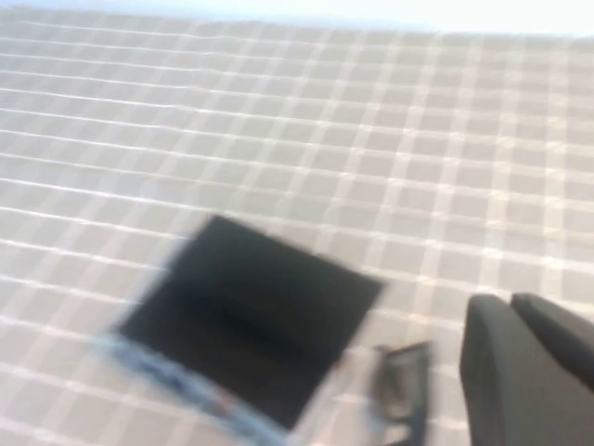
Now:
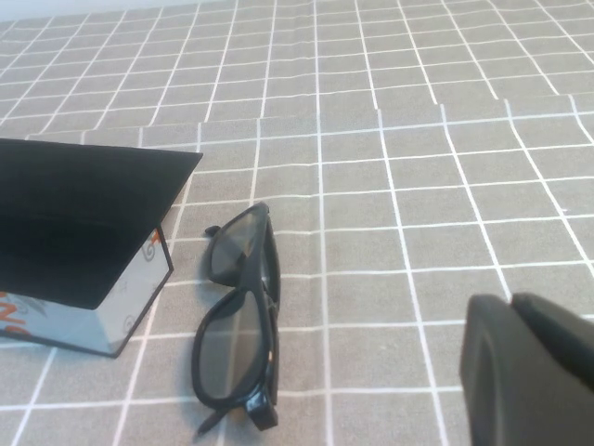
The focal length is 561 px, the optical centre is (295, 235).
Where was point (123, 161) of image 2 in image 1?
[318, 275]
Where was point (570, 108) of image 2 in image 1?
out of view
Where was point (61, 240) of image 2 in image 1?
[268, 353]
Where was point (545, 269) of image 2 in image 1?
out of view
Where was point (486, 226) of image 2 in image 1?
out of view
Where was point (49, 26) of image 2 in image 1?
[243, 40]
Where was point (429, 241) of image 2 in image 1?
hidden
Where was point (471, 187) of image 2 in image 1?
out of view
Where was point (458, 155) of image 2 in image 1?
out of view
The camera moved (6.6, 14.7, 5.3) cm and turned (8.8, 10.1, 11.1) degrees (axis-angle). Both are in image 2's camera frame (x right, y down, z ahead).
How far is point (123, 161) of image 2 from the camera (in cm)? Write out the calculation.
Same point in image 1: (318, 275)
Lens distortion: small
Without the rotation = (318, 275) rotated by (-8.8, -10.1, -11.1) degrees = (235, 368)
Parallax in y = 368 − 161 = 207 px
Pixels from centre = 368 − 235 = 133 px
Depth = (focal length × move down − pixels from centre × move ahead) ÷ parallax = (561 × 14.7 − 133 × 5.3) ÷ 207 = (8246.7 − 704.9) ÷ 207 = 7541.8 ÷ 207 = 36.4 cm
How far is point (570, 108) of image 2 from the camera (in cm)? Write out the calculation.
Same point in image 1: out of view, so can't triangulate
Depth ≈ 43.7 cm
